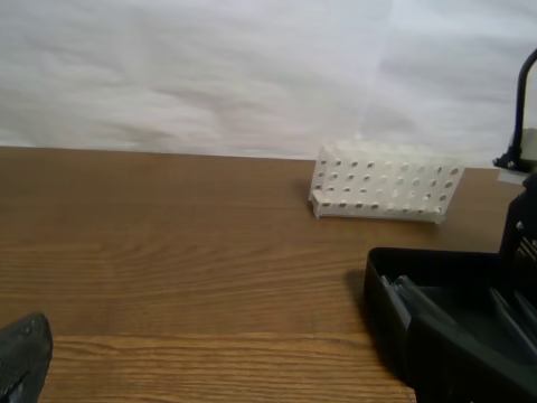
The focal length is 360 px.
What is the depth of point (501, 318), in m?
0.35
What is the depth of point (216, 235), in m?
0.43
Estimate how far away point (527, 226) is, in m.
0.32
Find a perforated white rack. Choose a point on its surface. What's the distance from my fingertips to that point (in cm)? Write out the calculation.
Where the fingertips would meet: at (225, 336), depth ~ 9.6 cm
Perforated white rack: at (378, 180), depth ~ 46.8 cm
Ahead = object depth - fingertip depth = 46.8 - 9.6 = 37.2 cm
Right of the fingertips ~ 19.9 cm
Down from the fingertips ~ -6.4 cm
Straight-line distance = sqrt(ahead**2 + right**2 + down**2) = sqrt(37.2**2 + 19.9**2 + (-6.4)**2) = 42.7 cm
